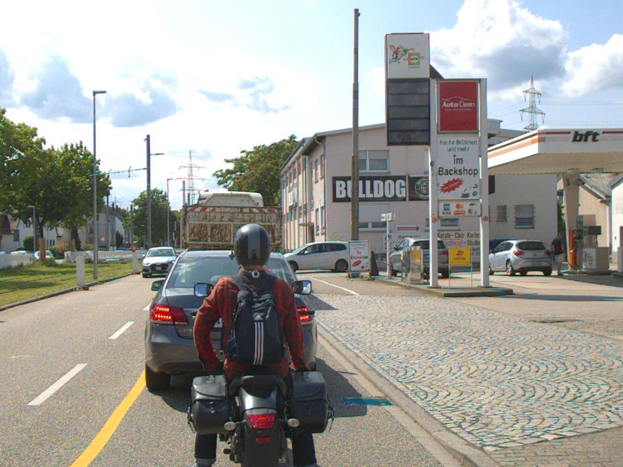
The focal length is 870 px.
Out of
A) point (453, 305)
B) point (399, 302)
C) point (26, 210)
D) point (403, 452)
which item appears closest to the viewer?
point (403, 452)

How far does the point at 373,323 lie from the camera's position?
54.9ft

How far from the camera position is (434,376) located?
33.7ft

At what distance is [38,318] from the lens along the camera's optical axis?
725 inches

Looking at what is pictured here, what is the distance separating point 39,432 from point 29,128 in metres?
57.3

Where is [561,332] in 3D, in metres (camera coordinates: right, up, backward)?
(3.98, -1.52, -14.25)

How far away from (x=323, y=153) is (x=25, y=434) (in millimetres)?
44358

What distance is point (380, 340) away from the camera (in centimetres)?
1410

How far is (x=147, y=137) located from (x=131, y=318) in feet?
175

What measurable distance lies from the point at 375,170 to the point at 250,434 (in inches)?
1833

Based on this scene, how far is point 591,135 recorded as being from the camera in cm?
3001

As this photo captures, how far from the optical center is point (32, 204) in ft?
236

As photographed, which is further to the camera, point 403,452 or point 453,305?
point 453,305

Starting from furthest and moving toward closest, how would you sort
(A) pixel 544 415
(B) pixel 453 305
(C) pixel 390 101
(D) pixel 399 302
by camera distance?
(C) pixel 390 101 > (D) pixel 399 302 > (B) pixel 453 305 > (A) pixel 544 415

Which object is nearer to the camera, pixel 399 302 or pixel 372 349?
pixel 372 349

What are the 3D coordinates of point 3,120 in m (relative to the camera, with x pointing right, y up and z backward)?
(-20.73, 7.26, -57.62)

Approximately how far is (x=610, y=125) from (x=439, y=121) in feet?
22.9

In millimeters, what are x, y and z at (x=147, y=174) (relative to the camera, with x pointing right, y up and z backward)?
(-13206, 4531, -69674)

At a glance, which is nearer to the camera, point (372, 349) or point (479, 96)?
point (372, 349)

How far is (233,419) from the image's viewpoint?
488 centimetres

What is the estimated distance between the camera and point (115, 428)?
290 inches

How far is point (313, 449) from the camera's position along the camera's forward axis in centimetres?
572

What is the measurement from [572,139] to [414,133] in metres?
6.58
